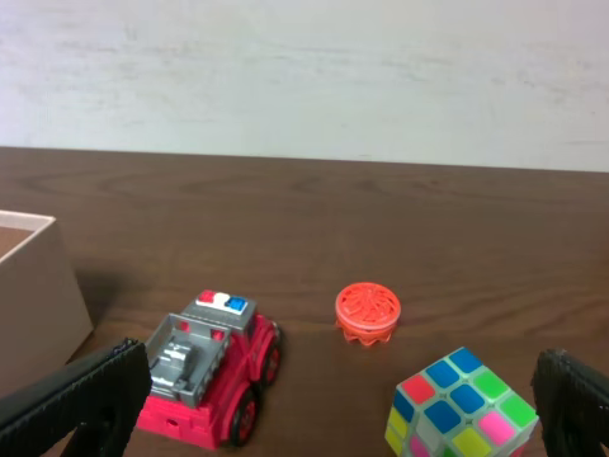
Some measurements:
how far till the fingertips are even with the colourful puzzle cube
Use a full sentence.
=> Projected onto the approach axis, the distance from the fingertips to the colourful puzzle cube comes to 8.3 centimetres.
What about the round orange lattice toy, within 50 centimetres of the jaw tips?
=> yes
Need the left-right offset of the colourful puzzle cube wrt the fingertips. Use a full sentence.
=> Centering the tool tip on the colourful puzzle cube calls for a sideways translation of 6.5 centimetres right.
